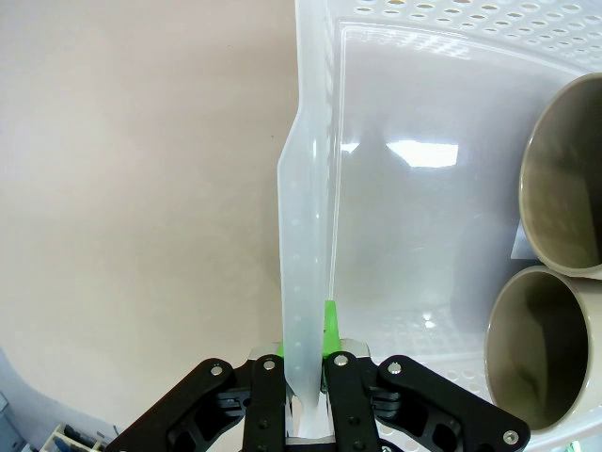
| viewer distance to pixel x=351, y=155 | 0.168 m |
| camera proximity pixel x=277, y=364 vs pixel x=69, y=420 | pixel x=277, y=364 |
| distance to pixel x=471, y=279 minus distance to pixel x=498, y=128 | 0.030 m |
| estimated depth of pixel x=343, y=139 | 0.165 m |
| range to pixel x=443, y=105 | 0.155 m |
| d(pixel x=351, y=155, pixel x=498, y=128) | 0.083 m |
